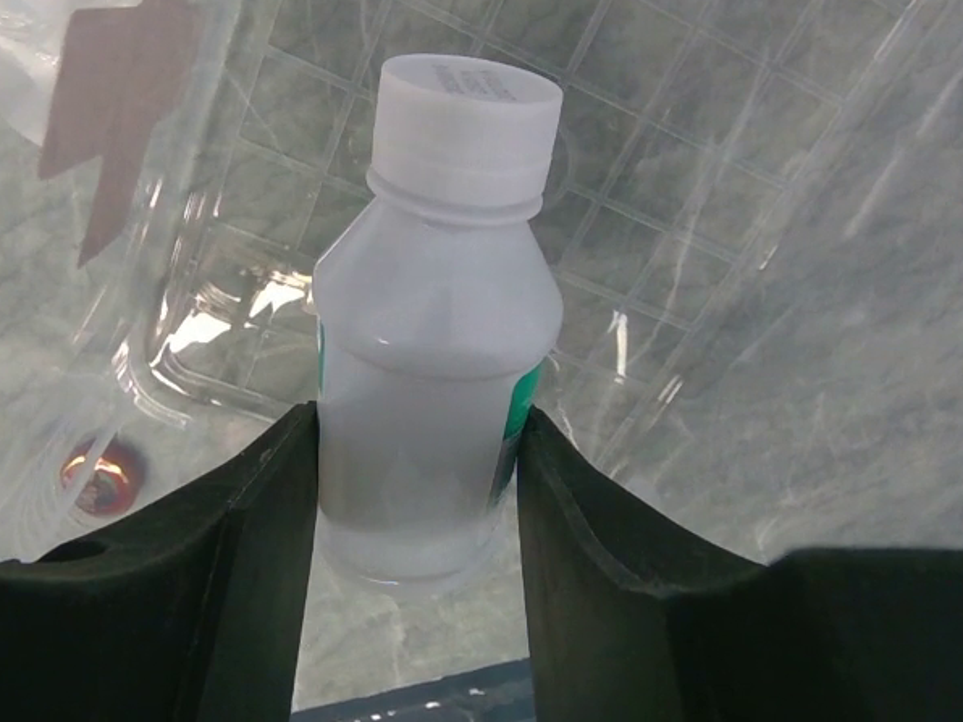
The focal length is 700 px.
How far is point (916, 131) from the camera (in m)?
0.173
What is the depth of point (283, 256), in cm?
17.9
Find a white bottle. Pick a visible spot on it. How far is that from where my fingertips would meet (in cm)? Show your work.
Where the fingertips would meet: at (420, 419), depth ≈ 14.9 cm
White bottle: at (437, 293), depth ≈ 10.7 cm
Ahead = object depth − fingertip depth = 10.7 − 14.9 = -4.2 cm
Right of the fingertips ≈ 0.4 cm
Down from the fingertips ≈ -2.4 cm
Total distance = √(ahead² + right² + down²) = √((-4.2)² + 0.4² + (-2.4)²) = 4.9 cm
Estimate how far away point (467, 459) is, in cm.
12.5
